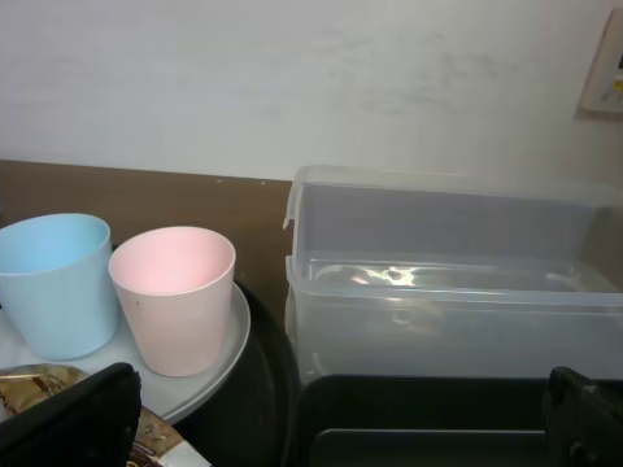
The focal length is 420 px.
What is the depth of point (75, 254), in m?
0.31
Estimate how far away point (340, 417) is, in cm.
26.6
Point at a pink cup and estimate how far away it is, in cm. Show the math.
Position in the image: (170, 265)
Edges: (171, 227), (171, 375)
Size in pixels = 375 - 227 = 148 px
True size ≈ 10.3 cm
Depth = focal length × true size / size in pixels = 420 × 10.3 / 148 = 29.2 cm
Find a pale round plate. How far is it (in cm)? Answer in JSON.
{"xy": [174, 396], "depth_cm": 28.0}
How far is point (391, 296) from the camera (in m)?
0.24
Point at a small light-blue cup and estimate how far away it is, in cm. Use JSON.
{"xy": [40, 260], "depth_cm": 30.2}
